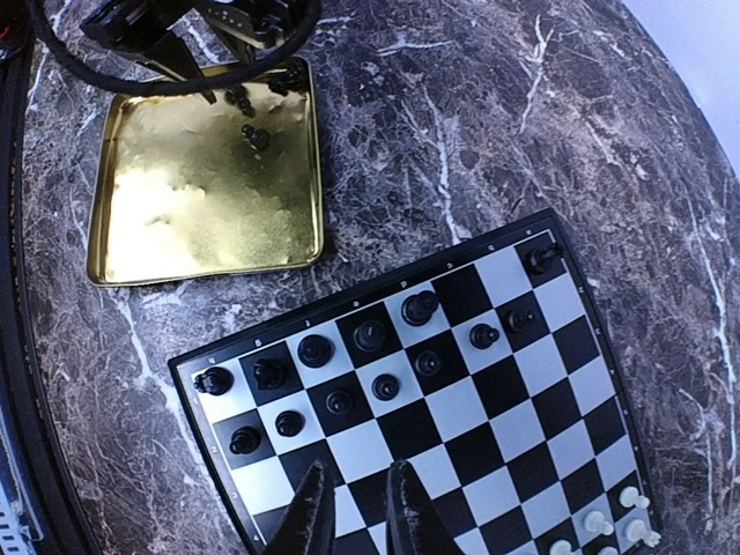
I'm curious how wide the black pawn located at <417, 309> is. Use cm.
About 2.3 centimeters
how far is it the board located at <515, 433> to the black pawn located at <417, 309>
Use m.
About 0.102 meters
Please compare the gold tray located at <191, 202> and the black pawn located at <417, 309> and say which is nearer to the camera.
The black pawn
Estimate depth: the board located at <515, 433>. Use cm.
About 22.4 centimeters
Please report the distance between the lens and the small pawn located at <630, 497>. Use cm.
About 20.9 centimeters
